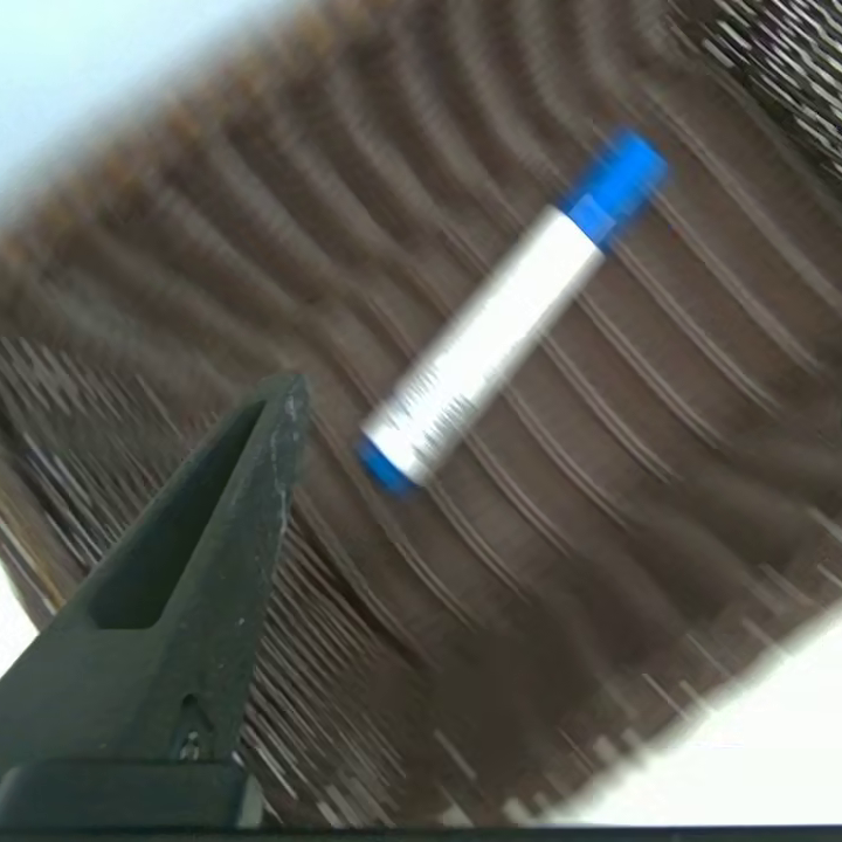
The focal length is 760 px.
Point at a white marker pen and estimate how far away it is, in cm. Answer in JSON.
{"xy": [453, 381], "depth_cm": 26.5}
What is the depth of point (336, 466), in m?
0.268
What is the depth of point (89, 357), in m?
0.222
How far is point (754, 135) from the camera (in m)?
0.273
